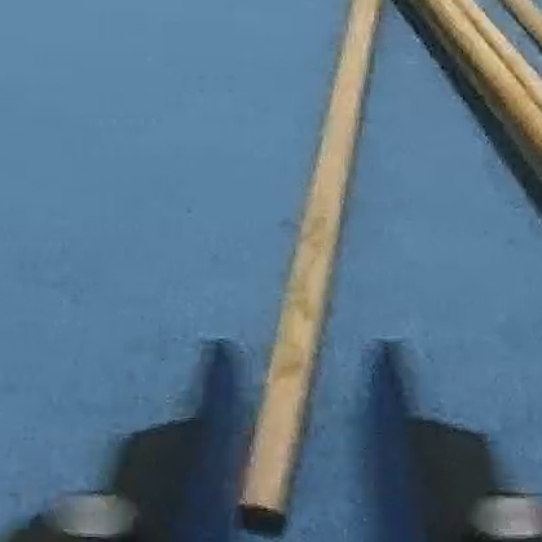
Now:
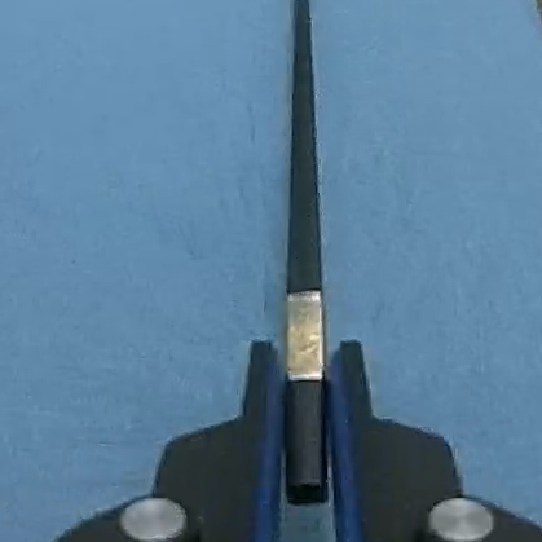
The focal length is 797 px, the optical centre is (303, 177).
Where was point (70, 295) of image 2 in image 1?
out of view
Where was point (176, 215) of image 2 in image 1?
[56, 241]
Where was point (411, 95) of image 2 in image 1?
[334, 57]
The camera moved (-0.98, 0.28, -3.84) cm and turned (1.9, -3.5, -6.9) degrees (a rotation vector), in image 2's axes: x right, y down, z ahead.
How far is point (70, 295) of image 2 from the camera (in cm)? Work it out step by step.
Same point in image 1: out of view, so can't triangulate
Depth ≈ 16.7 cm
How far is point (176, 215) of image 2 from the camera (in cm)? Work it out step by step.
Same point in image 1: (56, 241)
Lens distortion: too large to triangulate
Depth ≈ 19.0 cm
